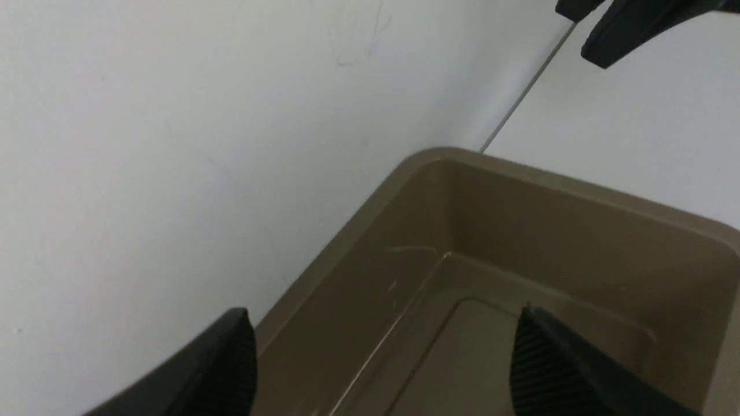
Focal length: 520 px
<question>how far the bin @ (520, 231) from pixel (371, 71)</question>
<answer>~18.3 centimeters</answer>
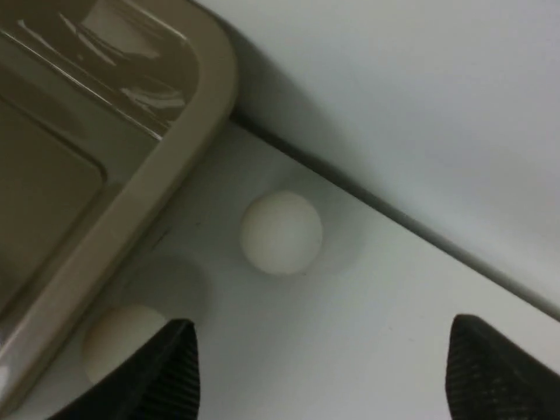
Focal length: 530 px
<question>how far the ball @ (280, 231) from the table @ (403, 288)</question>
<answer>~7.4 centimeters</answer>
